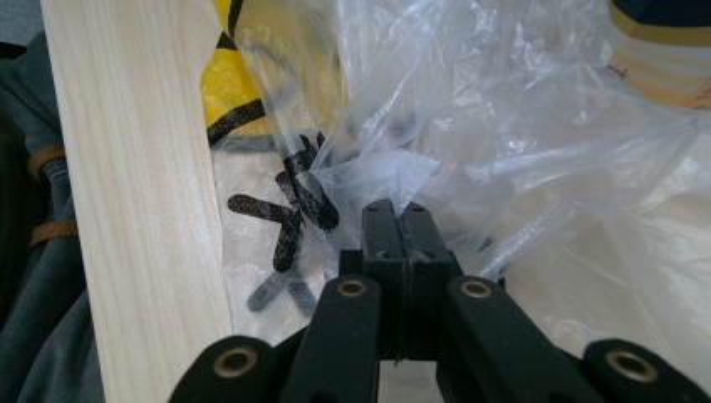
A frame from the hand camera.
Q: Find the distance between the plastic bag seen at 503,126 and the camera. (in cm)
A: About 11.5 centimetres.
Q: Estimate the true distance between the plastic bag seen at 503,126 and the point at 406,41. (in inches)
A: About 1.9 inches.
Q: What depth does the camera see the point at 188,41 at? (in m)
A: About 0.161 metres.
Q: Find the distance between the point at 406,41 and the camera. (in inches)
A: About 5.2 inches.
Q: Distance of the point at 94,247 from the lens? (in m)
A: About 0.133 metres.
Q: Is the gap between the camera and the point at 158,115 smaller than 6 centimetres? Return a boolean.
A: False
